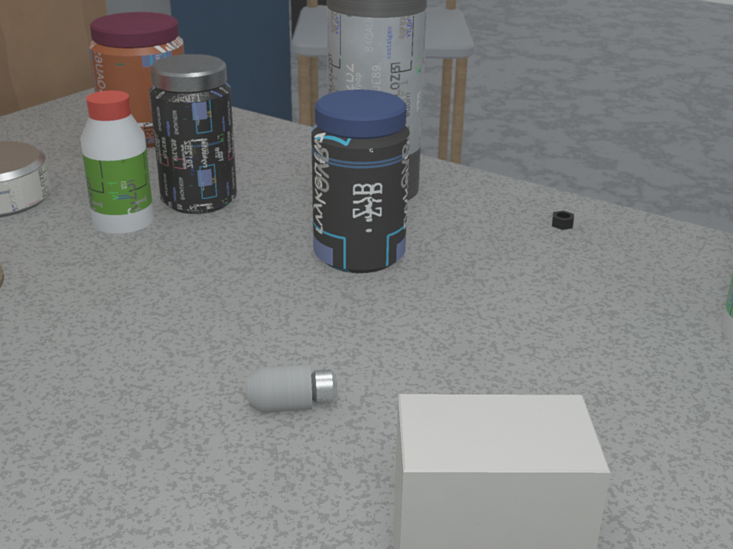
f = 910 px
The estimated depth of the jar @ (193, 133) from the camera is 67.8 cm.
The distance from the jar @ (193, 133) to the nut @ (562, 220) is 28.6 cm.
From where the picture was taken, the plug @ (290, 387) is about 48.4 cm away.
From the look of it, the nut @ (562, 220) is 69.5 cm from the camera.
The image puts the bottle @ (116, 165) at a depth of 65.9 cm.
Point (487, 468) appears at a camera distance of 34.1 cm.
